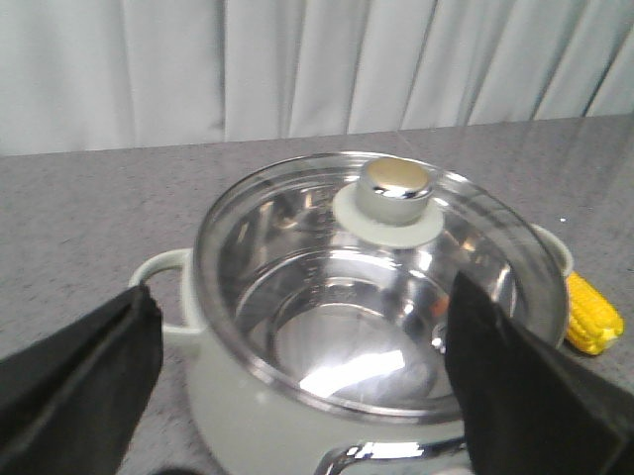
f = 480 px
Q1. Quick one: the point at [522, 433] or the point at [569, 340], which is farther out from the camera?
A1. point at [569, 340]

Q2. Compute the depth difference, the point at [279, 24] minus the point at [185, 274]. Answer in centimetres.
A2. 30.9

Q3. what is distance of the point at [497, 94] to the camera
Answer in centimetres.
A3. 80.5

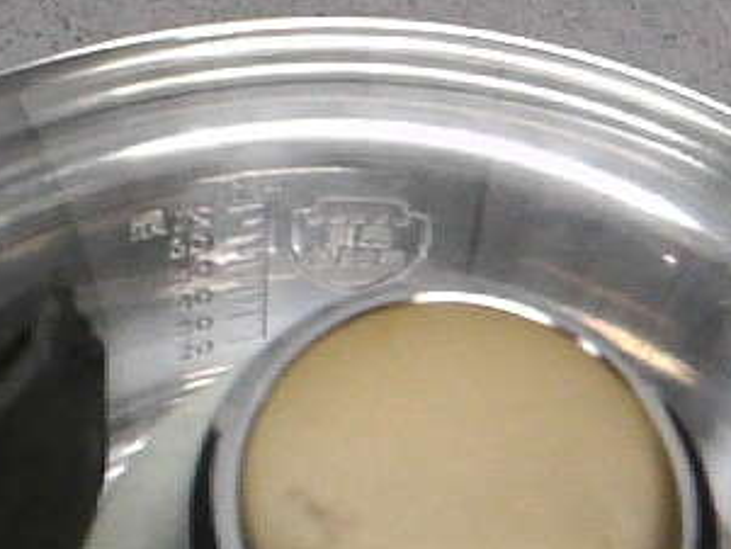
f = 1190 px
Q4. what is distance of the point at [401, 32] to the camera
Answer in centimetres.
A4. 21.8

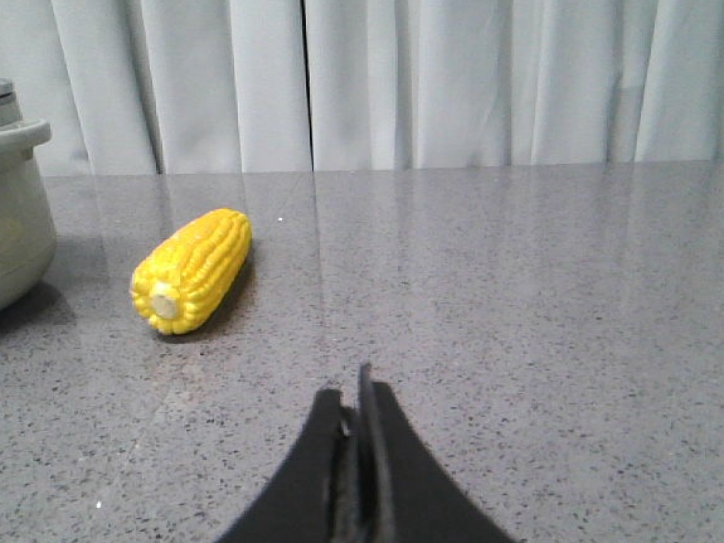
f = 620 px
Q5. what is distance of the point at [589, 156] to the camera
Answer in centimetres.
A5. 76.2

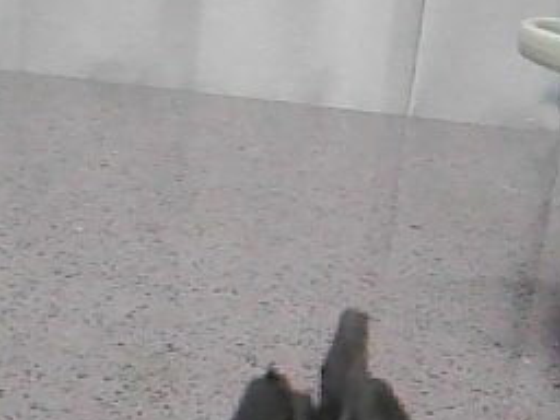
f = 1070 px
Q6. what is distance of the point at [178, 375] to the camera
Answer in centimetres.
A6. 36.4

